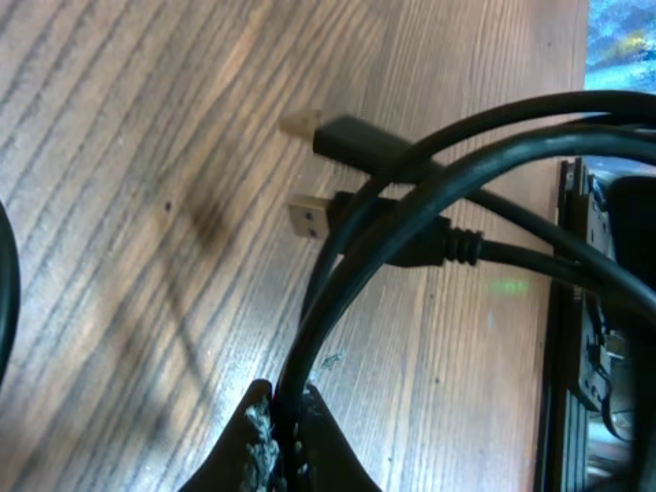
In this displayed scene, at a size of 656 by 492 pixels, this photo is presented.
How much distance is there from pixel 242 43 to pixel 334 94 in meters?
0.058

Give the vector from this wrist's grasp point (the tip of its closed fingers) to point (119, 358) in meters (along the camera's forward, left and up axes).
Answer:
(0.039, 0.056, -0.001)

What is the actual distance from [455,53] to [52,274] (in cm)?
31.4

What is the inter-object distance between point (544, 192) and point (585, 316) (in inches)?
4.88

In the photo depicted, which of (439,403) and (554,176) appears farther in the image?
(554,176)

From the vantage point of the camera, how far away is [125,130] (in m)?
0.142

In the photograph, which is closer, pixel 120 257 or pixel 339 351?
pixel 120 257

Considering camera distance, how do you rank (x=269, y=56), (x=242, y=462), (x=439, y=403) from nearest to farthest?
(x=242, y=462) < (x=269, y=56) < (x=439, y=403)

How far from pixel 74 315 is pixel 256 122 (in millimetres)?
104

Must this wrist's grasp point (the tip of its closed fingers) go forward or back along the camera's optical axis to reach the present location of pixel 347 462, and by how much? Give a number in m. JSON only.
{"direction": "back", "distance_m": 0.034}

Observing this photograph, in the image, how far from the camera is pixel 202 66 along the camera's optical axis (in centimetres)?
16.8

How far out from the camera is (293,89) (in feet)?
0.669

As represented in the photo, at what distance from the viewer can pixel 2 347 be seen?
0.354 feet

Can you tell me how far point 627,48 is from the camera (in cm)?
81.2

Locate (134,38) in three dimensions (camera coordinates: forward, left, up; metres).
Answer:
(0.148, 0.067, 0.072)

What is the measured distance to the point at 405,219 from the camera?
0.261 ft

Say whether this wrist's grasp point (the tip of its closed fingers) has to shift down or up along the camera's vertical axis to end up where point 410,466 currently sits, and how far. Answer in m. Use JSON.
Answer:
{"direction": "down", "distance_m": 0.084}

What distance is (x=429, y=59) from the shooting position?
30.5 cm

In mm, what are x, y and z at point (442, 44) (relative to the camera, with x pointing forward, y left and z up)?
(321, -80, 143)

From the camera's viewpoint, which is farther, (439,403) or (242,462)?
(439,403)

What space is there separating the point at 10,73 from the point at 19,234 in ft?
0.152

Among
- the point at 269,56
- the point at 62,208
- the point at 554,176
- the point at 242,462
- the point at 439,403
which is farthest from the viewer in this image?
the point at 554,176

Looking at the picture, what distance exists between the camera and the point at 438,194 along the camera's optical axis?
0.079 meters

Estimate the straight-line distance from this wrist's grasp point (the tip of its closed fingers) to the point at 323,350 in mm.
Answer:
107

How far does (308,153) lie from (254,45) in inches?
2.04

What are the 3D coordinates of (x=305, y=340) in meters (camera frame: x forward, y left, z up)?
(0.084, 0.004, -0.018)

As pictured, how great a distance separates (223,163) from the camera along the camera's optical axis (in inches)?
6.72
